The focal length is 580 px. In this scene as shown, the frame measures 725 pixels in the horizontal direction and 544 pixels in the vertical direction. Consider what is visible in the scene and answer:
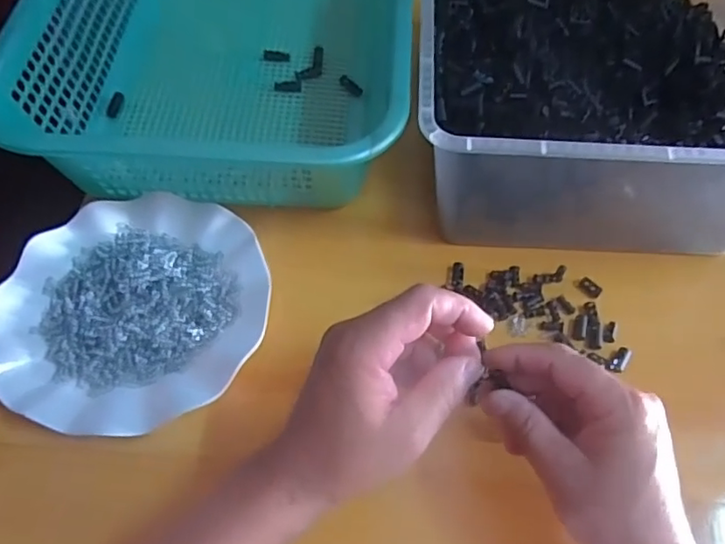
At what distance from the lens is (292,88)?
55.0 centimetres

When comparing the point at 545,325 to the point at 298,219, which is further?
the point at 298,219

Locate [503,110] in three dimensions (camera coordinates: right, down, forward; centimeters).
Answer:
(10.8, -12.3, 44.2)

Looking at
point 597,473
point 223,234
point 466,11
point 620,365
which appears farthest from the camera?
point 466,11

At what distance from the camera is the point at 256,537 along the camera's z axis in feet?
0.95

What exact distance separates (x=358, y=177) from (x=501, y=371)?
0.706ft

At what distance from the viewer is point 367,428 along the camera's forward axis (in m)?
0.29

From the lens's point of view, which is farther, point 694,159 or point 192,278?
point 192,278

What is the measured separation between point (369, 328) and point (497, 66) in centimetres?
26.7

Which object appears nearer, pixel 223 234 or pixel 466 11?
pixel 223 234

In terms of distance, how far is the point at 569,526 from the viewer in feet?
0.96

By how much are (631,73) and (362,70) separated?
0.789 ft

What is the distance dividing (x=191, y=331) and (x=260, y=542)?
0.549 ft

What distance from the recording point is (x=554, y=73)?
1.458ft

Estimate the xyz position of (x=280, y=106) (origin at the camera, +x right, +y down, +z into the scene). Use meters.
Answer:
(-0.074, -0.151, 0.541)

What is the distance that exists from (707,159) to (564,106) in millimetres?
136

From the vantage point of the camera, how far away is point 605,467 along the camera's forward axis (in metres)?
0.29

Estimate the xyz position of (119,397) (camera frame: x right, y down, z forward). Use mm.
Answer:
(-162, 84, 402)

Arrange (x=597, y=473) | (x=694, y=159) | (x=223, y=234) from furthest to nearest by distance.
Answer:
(x=223, y=234) > (x=694, y=159) > (x=597, y=473)

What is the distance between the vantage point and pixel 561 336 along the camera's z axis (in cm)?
42.7

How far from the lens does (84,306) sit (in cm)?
42.1

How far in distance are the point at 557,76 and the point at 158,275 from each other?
336 millimetres

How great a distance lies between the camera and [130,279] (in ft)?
1.40
